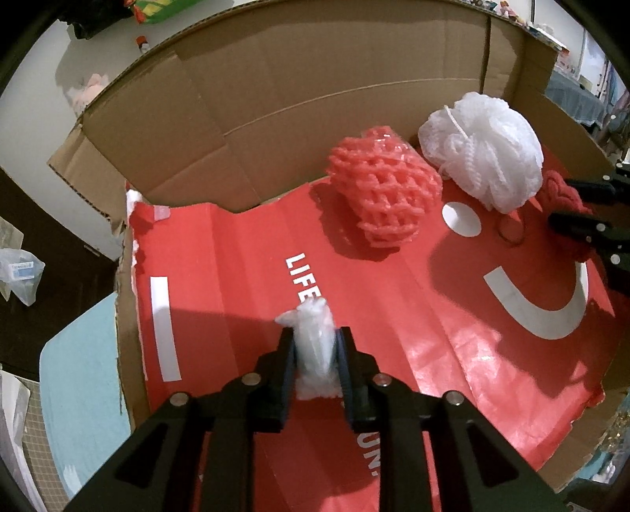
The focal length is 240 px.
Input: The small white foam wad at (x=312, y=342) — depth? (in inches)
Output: approx. 4.0 inches
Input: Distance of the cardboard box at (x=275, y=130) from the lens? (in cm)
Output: approx. 12.7 centimeters
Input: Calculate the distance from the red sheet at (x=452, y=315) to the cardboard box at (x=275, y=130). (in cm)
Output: approx. 15.0 centimeters
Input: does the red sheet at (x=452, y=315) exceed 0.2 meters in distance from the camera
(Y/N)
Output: N
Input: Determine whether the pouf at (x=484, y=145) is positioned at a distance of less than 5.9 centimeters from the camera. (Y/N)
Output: N
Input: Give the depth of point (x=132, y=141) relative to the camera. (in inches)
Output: approx. 3.5 inches
